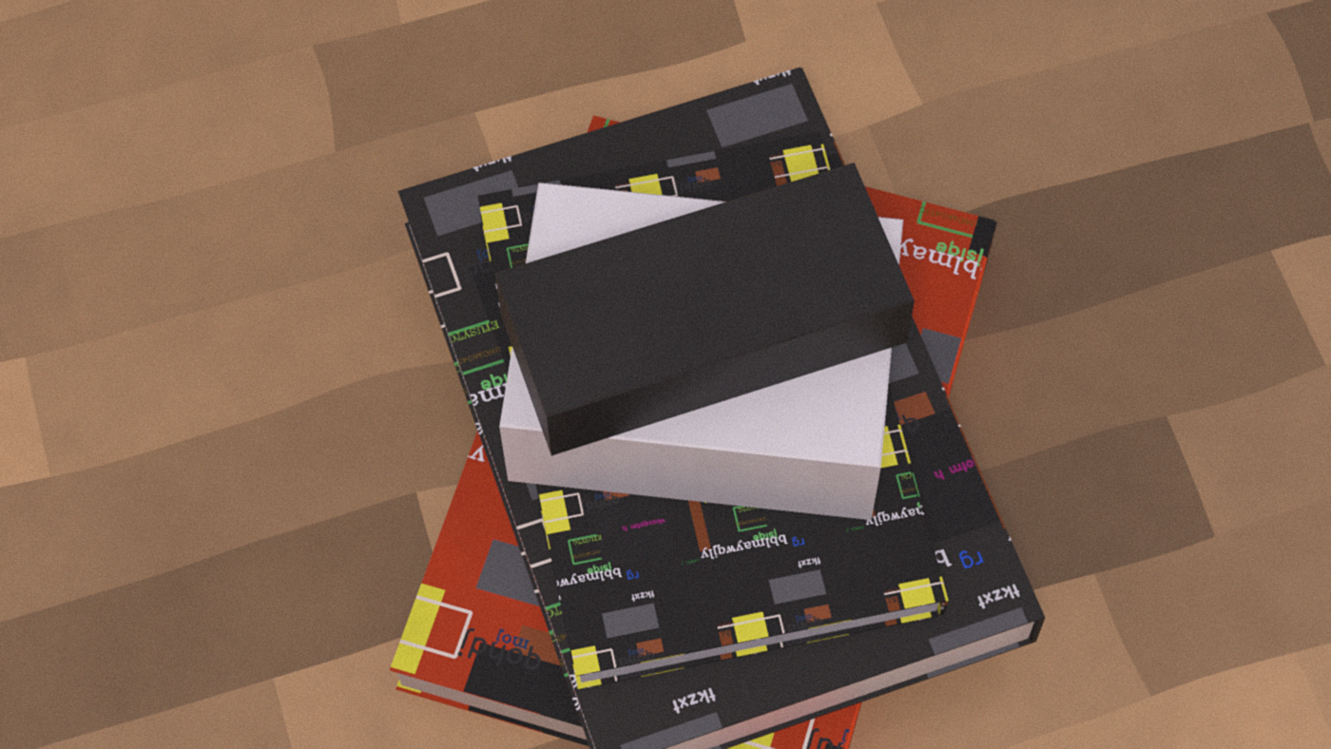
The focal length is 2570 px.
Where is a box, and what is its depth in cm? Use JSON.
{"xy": [704, 307], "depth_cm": 85.5}
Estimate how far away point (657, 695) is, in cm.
90.1
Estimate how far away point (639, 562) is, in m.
0.905
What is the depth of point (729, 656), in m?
0.906
